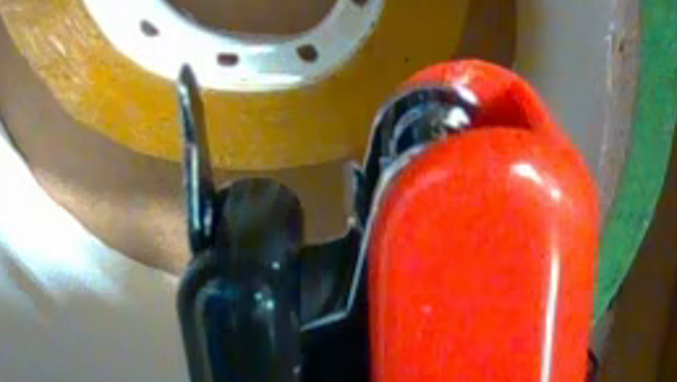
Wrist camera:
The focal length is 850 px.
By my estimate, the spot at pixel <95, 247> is 12.9 cm from the camera.
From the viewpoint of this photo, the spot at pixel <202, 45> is 11.4 cm away.
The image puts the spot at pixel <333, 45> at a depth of 11.3 cm.
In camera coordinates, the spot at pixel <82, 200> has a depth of 13.1 cm.
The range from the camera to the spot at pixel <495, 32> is 11.2 cm.
